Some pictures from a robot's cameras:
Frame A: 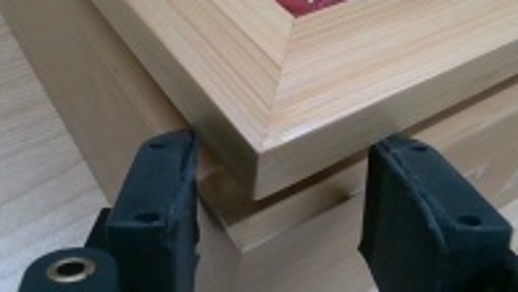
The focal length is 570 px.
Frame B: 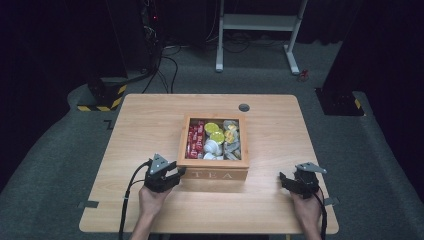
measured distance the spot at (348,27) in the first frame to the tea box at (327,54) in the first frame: 0.3 inches
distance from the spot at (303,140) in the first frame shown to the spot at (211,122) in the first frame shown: 0.6 inches
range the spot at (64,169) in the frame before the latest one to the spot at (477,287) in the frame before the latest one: 6.0 inches
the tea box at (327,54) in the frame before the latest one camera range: 3.7 inches
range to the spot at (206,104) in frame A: 3.4 inches
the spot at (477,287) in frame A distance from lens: 2.9 inches
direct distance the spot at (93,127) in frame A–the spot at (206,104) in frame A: 3.7 inches
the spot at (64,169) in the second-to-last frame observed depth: 7.6 inches
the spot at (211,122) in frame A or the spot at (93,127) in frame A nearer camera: the spot at (211,122) in frame A
